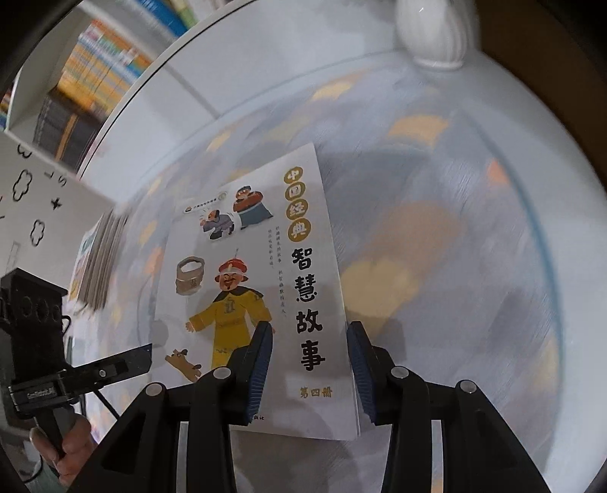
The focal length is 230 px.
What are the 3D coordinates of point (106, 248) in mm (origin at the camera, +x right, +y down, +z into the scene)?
(-420, -42, 357)

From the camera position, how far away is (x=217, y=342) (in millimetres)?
154

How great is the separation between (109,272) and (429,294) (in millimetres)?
528

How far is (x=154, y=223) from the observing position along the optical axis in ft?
1.012

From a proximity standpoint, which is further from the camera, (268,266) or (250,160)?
(250,160)

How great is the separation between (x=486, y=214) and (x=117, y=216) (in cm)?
62.2

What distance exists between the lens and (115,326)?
0.917ft

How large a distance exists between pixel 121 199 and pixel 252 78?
547mm

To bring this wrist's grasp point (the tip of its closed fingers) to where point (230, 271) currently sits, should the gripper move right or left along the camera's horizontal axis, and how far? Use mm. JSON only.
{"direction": "left", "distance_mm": 59}

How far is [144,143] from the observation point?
1.248 ft

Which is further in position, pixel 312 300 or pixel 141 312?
pixel 141 312

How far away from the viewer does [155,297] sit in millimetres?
239

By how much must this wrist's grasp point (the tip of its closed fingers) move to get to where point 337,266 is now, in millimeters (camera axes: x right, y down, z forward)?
(18, -38, 17)

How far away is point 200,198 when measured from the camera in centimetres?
25.8

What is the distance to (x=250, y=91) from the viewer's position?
318 mm

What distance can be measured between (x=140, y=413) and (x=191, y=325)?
125 millimetres

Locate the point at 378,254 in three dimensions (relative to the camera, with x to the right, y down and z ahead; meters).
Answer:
(0.045, -0.009, 0.140)

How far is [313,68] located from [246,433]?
47.4cm

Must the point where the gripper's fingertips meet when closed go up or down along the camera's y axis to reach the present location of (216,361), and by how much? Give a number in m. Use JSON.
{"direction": "down", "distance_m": 0.029}

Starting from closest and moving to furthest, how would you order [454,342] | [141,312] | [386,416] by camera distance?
1. [386,416]
2. [454,342]
3. [141,312]

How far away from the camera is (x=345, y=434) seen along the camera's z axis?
0.109 meters

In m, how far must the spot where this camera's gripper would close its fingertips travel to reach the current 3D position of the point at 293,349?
0.013

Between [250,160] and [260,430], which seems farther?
[250,160]

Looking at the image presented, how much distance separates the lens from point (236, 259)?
0.175 m

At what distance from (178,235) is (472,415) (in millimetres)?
296

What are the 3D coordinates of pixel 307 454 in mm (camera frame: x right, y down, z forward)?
(1, 118, 115)

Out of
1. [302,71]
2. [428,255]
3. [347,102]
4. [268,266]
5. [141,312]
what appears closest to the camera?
[428,255]
